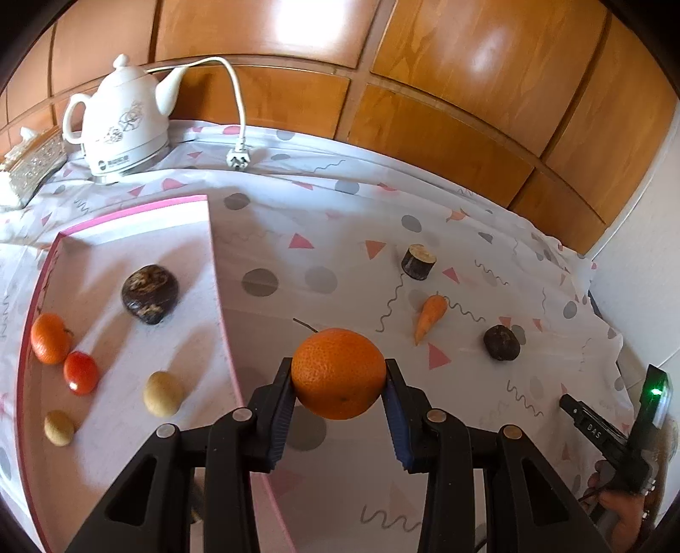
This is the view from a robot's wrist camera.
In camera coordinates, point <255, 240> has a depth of 9.3 in.
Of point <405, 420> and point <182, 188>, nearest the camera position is point <405, 420>.
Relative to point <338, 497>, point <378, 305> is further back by 4.2 in.
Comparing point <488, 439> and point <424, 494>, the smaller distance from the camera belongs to point <488, 439>.
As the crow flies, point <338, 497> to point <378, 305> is 6.4 in.
